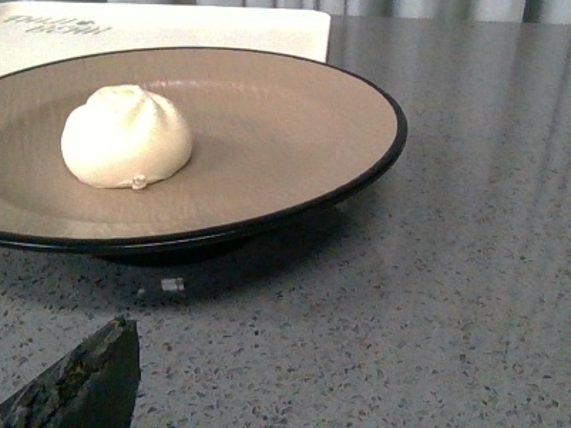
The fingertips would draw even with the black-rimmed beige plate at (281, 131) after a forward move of 0.21 meters.
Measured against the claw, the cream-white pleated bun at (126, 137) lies left.
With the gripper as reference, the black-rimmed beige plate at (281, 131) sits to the left.
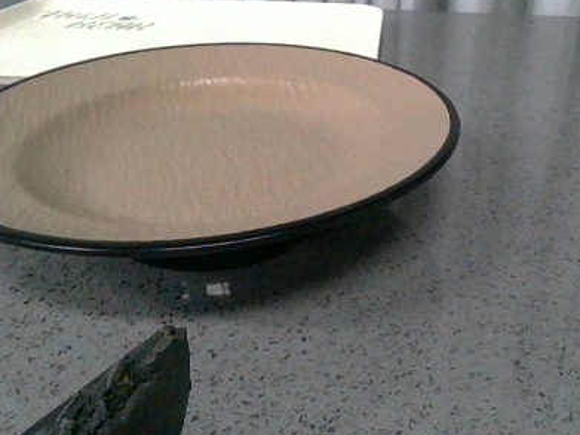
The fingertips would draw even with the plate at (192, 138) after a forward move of 0.21 meters.
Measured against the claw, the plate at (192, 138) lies left.
